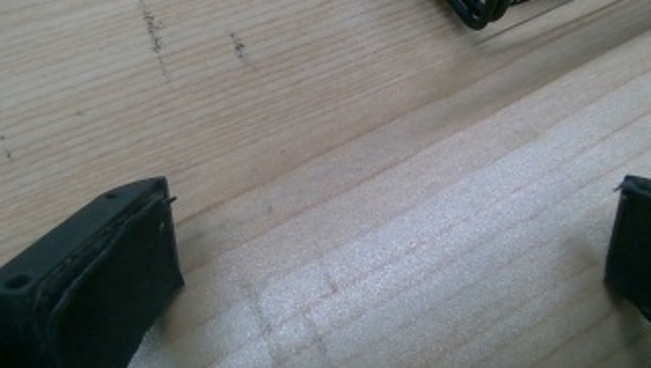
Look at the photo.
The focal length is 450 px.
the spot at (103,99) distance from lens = 12.1 cm.
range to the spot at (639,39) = 12.3 cm.
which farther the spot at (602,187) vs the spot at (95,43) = The spot at (95,43).
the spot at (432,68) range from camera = 12.2 cm.
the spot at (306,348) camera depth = 9.3 cm.
